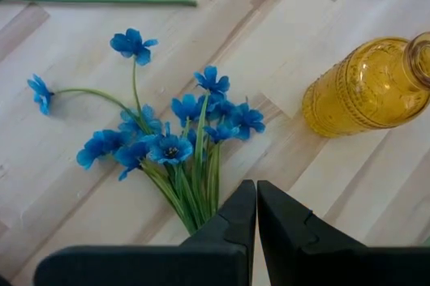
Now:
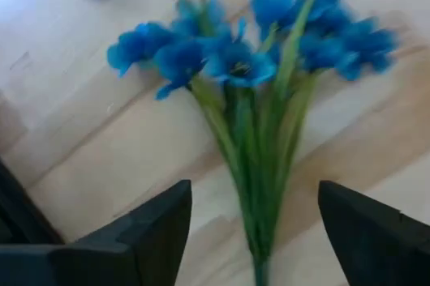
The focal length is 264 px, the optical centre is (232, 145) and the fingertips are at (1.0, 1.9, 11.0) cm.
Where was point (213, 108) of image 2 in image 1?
[159, 177]
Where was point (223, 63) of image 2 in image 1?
[161, 151]
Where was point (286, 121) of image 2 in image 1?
[210, 175]
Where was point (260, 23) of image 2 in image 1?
[179, 116]
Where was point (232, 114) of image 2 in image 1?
[172, 179]
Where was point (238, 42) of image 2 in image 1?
[167, 136]
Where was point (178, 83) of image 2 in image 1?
[132, 166]
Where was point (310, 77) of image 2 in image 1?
[217, 144]
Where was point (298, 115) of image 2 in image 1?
[216, 169]
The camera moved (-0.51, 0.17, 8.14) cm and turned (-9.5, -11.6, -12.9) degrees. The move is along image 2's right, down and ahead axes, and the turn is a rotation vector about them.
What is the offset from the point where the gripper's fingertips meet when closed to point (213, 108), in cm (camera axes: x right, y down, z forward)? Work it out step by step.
Match in image 1: (159, 177)
Lens distortion: small
With the camera's turn undone = (159, 177) rotated by (9.5, 11.6, 12.9) degrees = (214, 122)
Disparity in y = 122 - 108 = 14 px
Pixels from centre = 122 - 145 = -23 px
Depth = (focal length × move down - pixels from centre × move ahead) / disparity = (264 × 0.17 - (-23) × 8.14) / 14 = (44.88 - (-187.22)) / 14 = 232.1 / 14 = 16.6 cm
Right of the camera = (x - centre x) × depth / focal length = (213 - 232) × 16.6 / 264 = -1.2 cm
Down from the camera = (y - centre y) × depth / focal length = (108 - 145) × 16.6 / 264 = -2.3 cm
From the fingertips = (right, down, depth) - fingertips = (-1.2, -2.3, 16.6) - (1.0, 1.9, 11.0) = (-2.2, -4.2, 5.6) cm
Is that point where the fingertips would close? no
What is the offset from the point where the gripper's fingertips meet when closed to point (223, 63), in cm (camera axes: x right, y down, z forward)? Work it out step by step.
Match in image 1: (161, 151)
Lens distortion: small
With the camera's turn undone = (161, 151) rotated by (9.5, 11.6, 12.9) degrees = (220, 98)
Disparity in y = 98 - 63 = 35 px
Pixels from centre = 98 - 145 = -47 px
Depth = (focal length × move down - pixels from centre × move ahead) / disparity = (264 × 0.17 - (-47) × 8.14) / 35 = (44.88 - (-382.58)) / 35 = 427.46 / 35 = 12.2 cm
Right of the camera = (x - centre x) × depth / focal length = (223 - 232) × 12.2 / 264 = -0.4 cm
Down from the camera = (y - centre y) × depth / focal length = (63 - 145) × 12.2 / 264 = -3.8 cm
From the fingertips = (right, down, depth) - fingertips = (-0.4, -3.8, 12.2) - (1.0, 1.9, 11.0) = (-1.4, -5.7, 1.2) cm
Is that point where the fingertips would close? no
